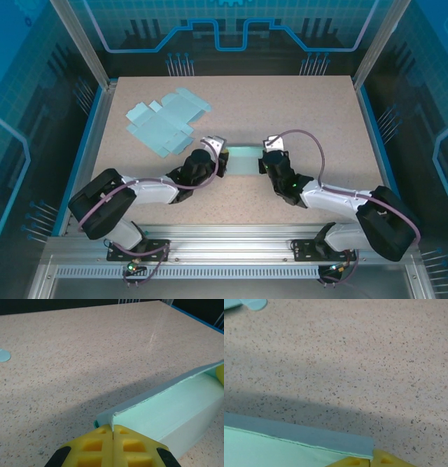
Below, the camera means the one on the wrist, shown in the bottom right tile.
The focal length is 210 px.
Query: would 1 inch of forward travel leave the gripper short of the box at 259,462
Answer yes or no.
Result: no
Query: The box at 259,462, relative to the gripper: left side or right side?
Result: left
